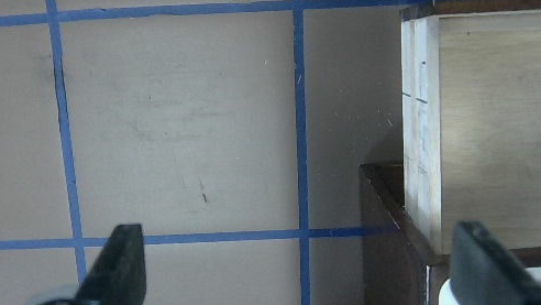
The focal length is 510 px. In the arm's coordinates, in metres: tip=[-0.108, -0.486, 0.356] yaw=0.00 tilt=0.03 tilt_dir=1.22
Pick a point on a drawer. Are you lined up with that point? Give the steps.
Drawer: pixel (516, 127)
Spot straight below the gripper: (276, 80)
Offset right in the image ≈ 0.178 m
Offset up in the image ≈ -0.022 m
Image right, in the arm's axes = (cos(yaw), sin(yaw)) = (cos(0.00), sin(0.00)) = (1.000, 0.000)
Image up, in the arm's axes = (-sin(yaw), cos(yaw)) = (0.000, 1.000)
Move = offset right · image right + offset up · image up = 0.178 · (1.000, 0.000) + (-0.022) · (0.000, 1.000) = (0.178, -0.022) m
New position = tip + move = (-0.108, -0.486) + (0.178, -0.022) = (0.070, -0.508) m
Distance to move = √(0.178² + (-0.022)²) = 0.179 m
Lined up (within 0.02 m)? 0.179 ≥ 0.02, so no
